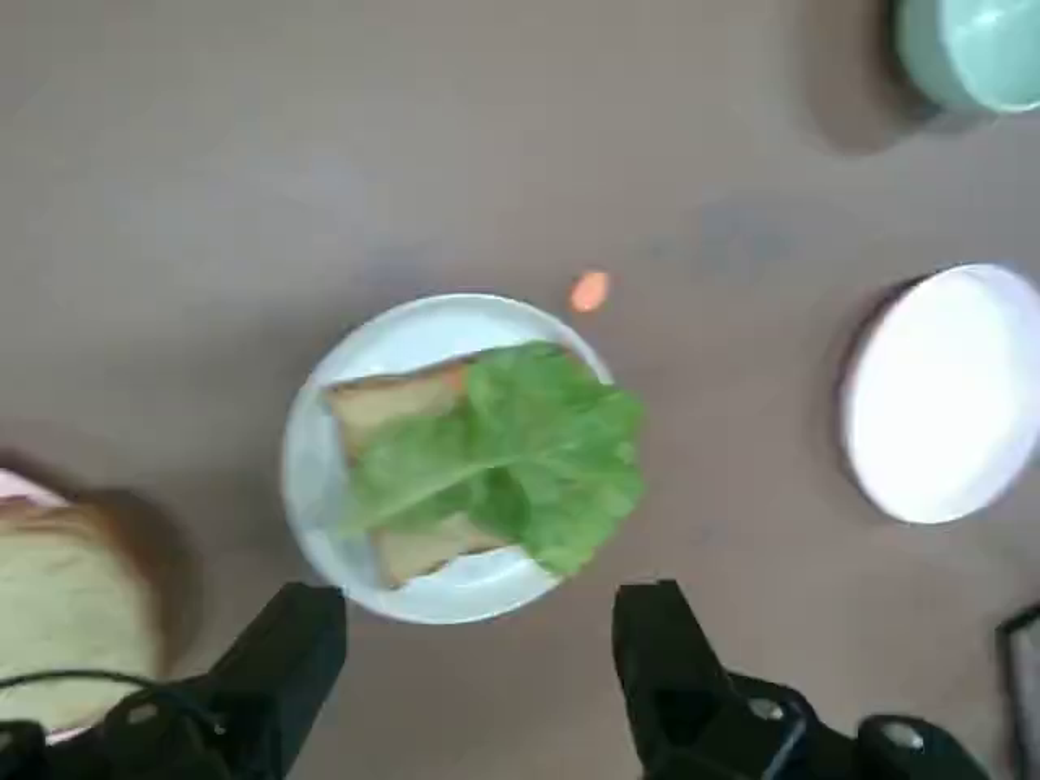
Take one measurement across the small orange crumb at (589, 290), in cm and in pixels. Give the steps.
Real size ≈ 2.3 cm
Edges: (589, 272), (589, 312)
Size in the image = 312 − 272 = 40 px
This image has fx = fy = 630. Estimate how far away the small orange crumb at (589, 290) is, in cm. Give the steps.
Distance from the camera = focal length × real size / size in the image = 630 × 2.3 / 40 = 36.2 cm
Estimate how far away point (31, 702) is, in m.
0.280
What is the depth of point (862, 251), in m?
0.411
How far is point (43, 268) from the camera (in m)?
0.285
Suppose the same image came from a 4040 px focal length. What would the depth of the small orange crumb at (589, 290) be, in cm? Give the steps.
Distance from the camera = focal length × real size / size in the image = 4040 × 2.3 / 40 = 232.3 cm
